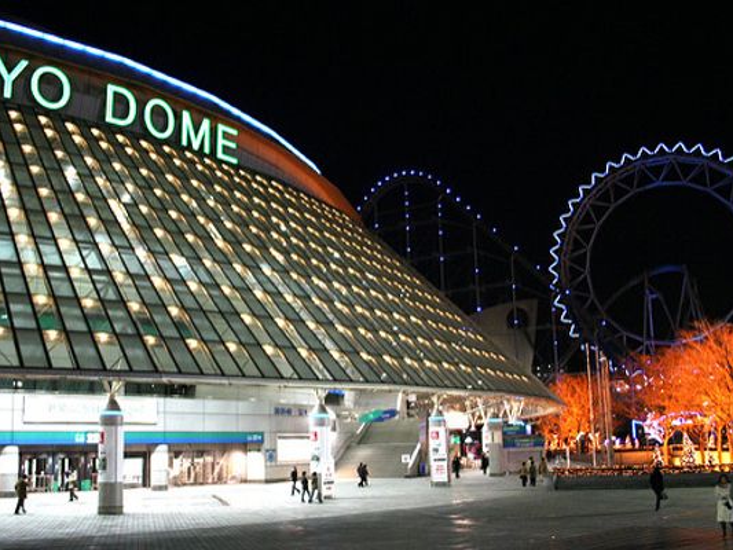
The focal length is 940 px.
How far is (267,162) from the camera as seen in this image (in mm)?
54880

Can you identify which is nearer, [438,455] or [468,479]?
[438,455]

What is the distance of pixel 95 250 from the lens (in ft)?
112

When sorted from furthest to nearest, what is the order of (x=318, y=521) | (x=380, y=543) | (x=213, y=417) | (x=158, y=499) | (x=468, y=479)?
1. (x=468, y=479)
2. (x=213, y=417)
3. (x=158, y=499)
4. (x=318, y=521)
5. (x=380, y=543)

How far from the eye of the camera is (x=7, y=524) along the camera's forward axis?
87.1ft

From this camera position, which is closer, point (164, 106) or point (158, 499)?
point (158, 499)

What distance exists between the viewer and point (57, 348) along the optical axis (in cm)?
2818

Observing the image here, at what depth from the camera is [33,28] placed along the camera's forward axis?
44.5m

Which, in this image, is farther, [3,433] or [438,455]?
[438,455]

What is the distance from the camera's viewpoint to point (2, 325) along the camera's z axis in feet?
91.8

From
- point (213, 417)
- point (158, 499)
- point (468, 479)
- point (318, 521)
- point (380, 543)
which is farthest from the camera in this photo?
point (468, 479)

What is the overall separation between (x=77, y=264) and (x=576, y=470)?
25120mm

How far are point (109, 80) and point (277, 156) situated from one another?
13.3m

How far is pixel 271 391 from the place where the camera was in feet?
152

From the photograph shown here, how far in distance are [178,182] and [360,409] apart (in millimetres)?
18637

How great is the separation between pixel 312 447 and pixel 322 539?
557 inches

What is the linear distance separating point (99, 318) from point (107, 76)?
59.2ft

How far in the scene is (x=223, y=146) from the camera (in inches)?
1992

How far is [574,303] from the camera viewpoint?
79.0 m

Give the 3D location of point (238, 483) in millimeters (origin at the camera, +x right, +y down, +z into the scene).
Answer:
(-6247, 10172, 45488)

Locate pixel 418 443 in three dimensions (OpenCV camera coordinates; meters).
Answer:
(3.08, 9.94, 55.31)

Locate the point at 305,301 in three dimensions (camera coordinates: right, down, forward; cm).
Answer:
(-257, 114, 3953)

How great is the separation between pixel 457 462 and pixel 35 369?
34705mm
